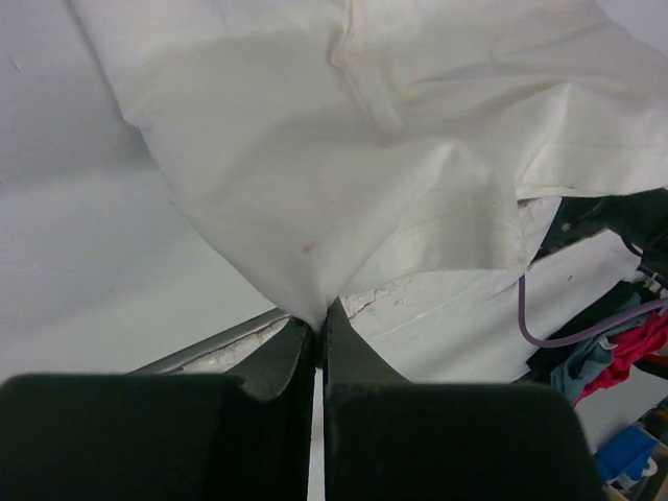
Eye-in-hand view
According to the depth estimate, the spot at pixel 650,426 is 93 inches from the camera.
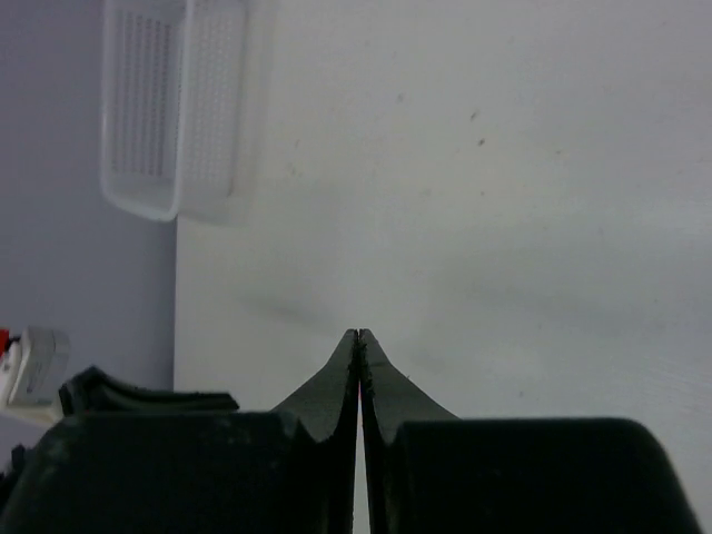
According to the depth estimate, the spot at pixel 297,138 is 22 inches from the camera.
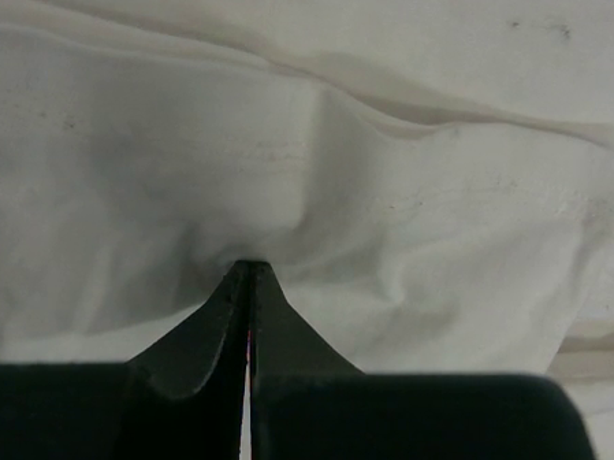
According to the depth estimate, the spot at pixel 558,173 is 6 inches from the camera.
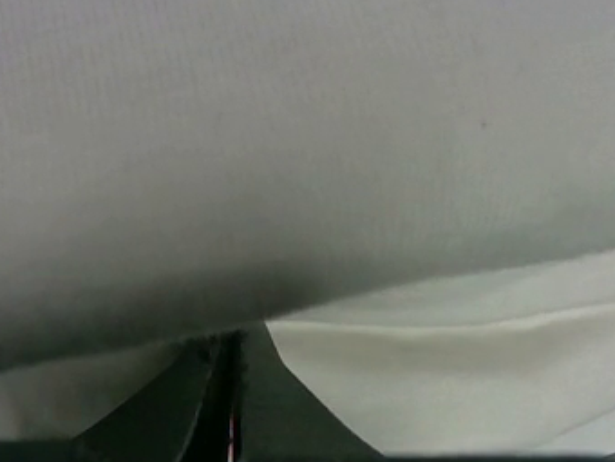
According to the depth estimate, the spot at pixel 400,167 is 6 inches from the camera.
